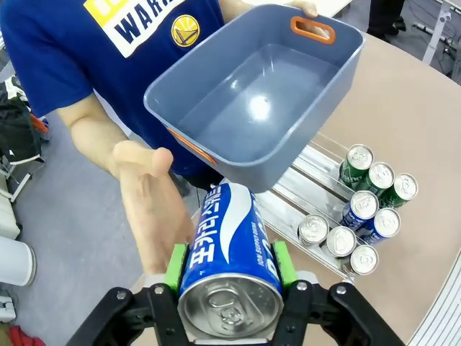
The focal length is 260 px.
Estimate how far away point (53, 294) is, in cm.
151.4
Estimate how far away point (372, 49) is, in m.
0.696
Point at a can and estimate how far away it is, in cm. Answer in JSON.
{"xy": [231, 286], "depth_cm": 10.1}
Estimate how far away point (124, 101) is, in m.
0.486
